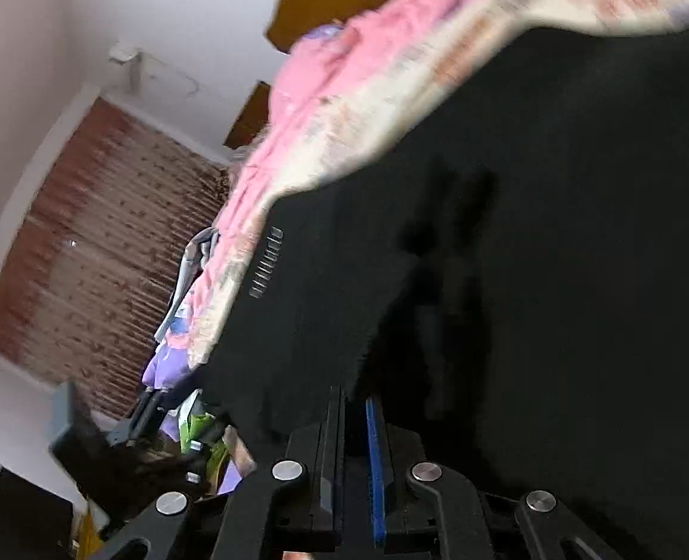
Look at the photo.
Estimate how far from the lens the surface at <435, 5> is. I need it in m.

Measured from the camera, the surface at <435, 5> is 0.83 m away.

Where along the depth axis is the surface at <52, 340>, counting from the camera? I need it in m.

The range from the camera to the surface at <52, 340> is 3.13 m.

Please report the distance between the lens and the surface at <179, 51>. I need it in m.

The range from the camera to the surface at <179, 51> is 2.56 m.

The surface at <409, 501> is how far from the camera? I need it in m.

In camera coordinates, the surface at <409, 501> has a depth of 0.07 m.

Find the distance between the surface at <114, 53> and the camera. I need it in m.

The surface at <114, 53> sits 2.59 m from the camera.

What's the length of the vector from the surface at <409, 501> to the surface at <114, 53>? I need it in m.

Straight-line distance, the surface at <409, 501> to the surface at <114, 53>: 4.12 m.

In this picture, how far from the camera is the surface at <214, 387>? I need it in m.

In this image, the depth of the surface at <214, 387> is roughly 0.29 m.

